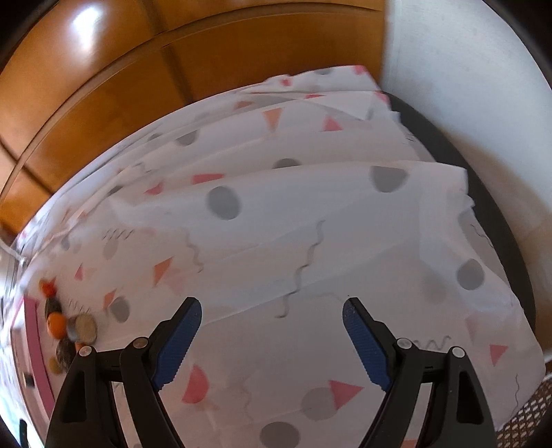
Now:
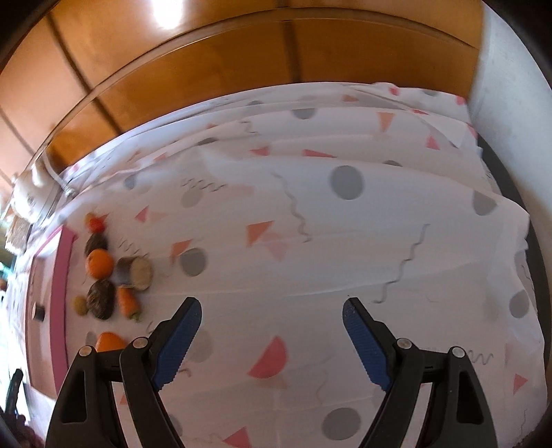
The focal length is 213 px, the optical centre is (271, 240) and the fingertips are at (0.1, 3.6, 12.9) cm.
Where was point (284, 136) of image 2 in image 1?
[177, 166]
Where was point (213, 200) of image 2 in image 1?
[126, 248]
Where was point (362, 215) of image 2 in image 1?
[248, 231]
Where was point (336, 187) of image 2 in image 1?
[216, 210]
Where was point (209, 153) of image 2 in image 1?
[116, 203]
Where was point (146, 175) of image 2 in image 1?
[75, 234]
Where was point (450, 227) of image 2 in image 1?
[351, 217]
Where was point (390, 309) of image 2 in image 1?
[298, 321]
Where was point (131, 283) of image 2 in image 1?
[80, 338]
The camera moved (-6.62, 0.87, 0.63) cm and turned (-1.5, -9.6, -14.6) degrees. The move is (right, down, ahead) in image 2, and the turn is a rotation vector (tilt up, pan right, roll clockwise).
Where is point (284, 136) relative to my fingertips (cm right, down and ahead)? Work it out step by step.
In image 1: (177, 166)
Lens distortion: too large to triangulate
Estimated depth ≈ 23.1 cm
Right of the camera ≈ 1.6 cm
Down from the camera ≈ -12.4 cm
From the fingertips = (right, down, depth) - fingertips = (1.6, -12.4, 23.1) - (0.1, 3.6, 12.9) = (1.5, -16.0, 10.2) cm
Would the fingertips close on that exact spot? no
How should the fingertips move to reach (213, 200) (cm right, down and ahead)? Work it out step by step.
In image 1: (126, 248)
Lens distortion: too large to triangulate
Estimated depth ≈ 22.6 cm
Right of the camera ≈ -6.3 cm
Down from the camera ≈ -4.4 cm
From the fingertips = (right, down, depth) - fingertips = (-6.3, -4.4, 22.6) - (0.1, 3.6, 12.9) = (-6.4, -8.0, 9.7) cm
Would the fingertips close on that exact spot? no
